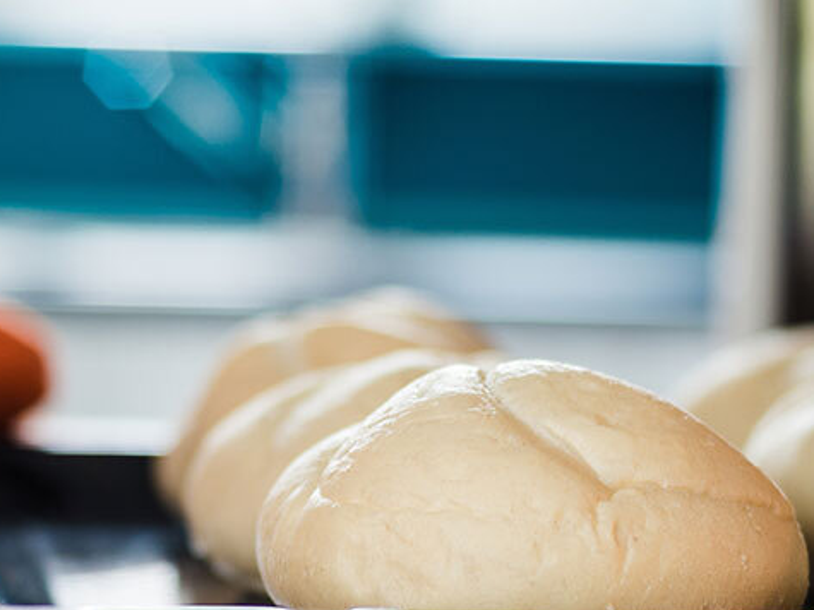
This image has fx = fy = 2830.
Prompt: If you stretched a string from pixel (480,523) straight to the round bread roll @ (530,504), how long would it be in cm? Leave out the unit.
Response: 1.0

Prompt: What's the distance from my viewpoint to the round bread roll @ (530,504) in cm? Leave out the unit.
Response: 51.1

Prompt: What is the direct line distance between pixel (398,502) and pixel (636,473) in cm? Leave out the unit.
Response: 4.4

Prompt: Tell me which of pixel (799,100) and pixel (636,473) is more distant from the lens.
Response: pixel (799,100)

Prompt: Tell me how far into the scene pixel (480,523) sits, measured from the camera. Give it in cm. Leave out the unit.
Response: 51.1

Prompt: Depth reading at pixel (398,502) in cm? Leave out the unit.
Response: 51.3

